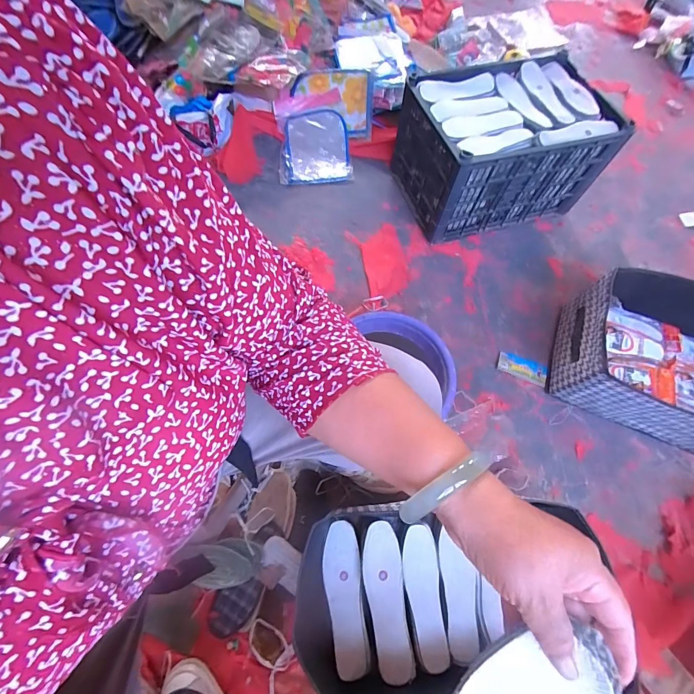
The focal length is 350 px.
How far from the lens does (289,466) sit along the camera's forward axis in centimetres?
75.0

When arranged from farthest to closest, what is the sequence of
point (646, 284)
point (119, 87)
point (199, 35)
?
point (199, 35) → point (646, 284) → point (119, 87)

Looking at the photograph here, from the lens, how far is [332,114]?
3.912 ft

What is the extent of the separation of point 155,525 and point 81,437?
98mm

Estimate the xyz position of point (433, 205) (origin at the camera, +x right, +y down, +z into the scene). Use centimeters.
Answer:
(24.3, -39.7, 97.3)

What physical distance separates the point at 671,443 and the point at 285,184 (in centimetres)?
127.3

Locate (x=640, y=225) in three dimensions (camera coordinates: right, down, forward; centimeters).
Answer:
(94.1, -38.8, 110.7)

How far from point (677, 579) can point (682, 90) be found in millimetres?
1773

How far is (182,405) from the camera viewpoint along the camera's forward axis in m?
0.229

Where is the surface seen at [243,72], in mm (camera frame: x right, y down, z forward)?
(-338, -897, 1128)

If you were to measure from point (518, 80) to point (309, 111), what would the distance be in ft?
2.152

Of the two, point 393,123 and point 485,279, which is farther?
point 393,123

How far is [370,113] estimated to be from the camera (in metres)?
1.218

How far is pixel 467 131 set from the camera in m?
0.872

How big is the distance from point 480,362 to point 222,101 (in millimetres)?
1190

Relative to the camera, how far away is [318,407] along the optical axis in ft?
0.924

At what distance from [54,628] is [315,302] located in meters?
0.260

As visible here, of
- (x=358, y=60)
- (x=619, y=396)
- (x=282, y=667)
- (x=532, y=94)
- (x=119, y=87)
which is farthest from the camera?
(x=358, y=60)

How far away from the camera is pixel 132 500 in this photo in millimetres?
220

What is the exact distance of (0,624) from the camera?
0.178 metres

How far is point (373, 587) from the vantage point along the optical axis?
0.619 meters

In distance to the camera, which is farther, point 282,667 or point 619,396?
point 619,396

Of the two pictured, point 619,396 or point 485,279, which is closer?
point 619,396
